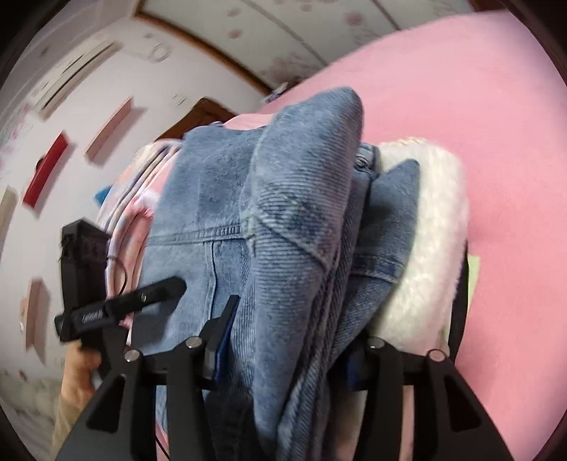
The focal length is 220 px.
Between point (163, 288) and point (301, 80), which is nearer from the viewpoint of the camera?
point (163, 288)

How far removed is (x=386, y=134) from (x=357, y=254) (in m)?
0.385

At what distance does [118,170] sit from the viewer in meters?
1.040

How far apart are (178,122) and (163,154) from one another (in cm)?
88.5

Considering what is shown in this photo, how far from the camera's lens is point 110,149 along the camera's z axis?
3.217ft

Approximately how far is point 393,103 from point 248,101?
169.8cm

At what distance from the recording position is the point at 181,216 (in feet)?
0.559

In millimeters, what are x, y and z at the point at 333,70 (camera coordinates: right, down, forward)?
(230, -811, 755)

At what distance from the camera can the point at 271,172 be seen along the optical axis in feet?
0.199

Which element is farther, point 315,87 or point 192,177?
point 315,87

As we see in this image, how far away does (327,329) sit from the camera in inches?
2.77

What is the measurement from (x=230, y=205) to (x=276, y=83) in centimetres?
213.6

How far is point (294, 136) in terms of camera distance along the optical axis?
0.204 feet

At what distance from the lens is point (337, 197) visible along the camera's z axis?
6.2 cm

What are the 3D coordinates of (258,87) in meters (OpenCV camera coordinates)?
(-0.245, -1.500, 1.677)

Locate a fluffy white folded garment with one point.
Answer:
[425, 248]

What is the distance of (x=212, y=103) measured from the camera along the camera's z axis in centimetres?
128.2

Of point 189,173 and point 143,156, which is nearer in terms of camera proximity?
point 189,173
